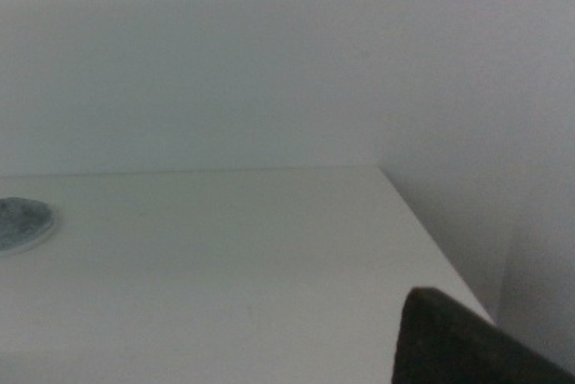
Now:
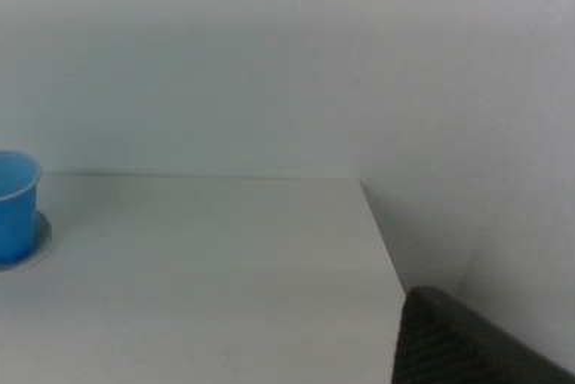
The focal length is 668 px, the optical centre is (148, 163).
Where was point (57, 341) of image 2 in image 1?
[58, 308]
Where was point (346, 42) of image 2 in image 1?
[347, 7]
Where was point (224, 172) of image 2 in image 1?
[235, 163]
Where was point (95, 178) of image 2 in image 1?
[100, 178]
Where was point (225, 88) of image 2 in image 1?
[229, 66]
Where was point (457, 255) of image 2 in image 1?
[495, 248]
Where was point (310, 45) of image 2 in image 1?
[311, 13]
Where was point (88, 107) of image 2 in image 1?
[89, 97]
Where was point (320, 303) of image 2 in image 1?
[348, 262]
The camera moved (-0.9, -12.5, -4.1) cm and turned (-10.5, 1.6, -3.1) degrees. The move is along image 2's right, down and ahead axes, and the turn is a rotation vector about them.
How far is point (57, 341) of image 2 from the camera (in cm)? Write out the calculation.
Same point in image 1: (58, 308)
Lens distortion: small
Without the rotation = (58, 308) rotated by (10.5, -1.6, 3.1) degrees = (37, 178)
Parallax in y = 178 - 341 = -163 px
Pixels from centre = 178 - 163 = 15 px
Depth = (focal length * move down - pixels from centre * move ahead) / parallax = (668 * (-12.5) - 15 * (-4.1)) / (-163) = (-8350 - (-61.5)) / (-163) = -8288.5 / (-163) = 50.8 cm
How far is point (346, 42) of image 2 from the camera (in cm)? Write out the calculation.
Same point in image 1: (347, 7)
Lens distortion: small
Without the rotation = (347, 7) rotated by (10.5, -1.6, 3.1) degrees = (350, -116)
Parallax in y = -116 - 42 = -158 px
Pixels from centre = -116 - 163 = -279 px
Depth = (focal length * move down - pixels from centre * move ahead) / parallax = (668 * (-12.5) - (-279) * (-4.1)) / (-158) = (-8350 - 1143.9) / (-158) = -9493.9 / (-158) = 60.1 cm
